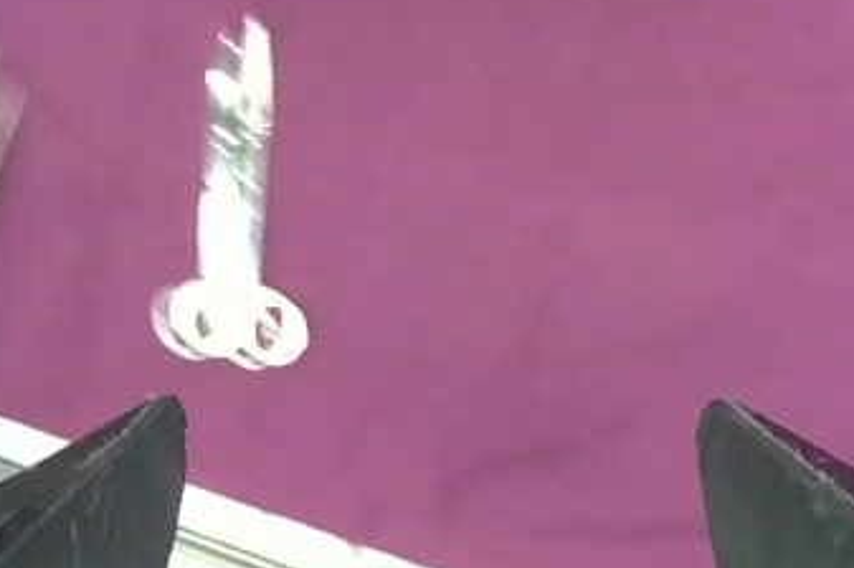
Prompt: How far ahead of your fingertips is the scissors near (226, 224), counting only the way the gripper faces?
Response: 205 millimetres.

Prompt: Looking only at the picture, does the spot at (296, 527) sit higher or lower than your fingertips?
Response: Lower.

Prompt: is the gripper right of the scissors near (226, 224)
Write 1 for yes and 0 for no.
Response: 1

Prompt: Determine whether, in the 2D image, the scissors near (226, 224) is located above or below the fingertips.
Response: Above.

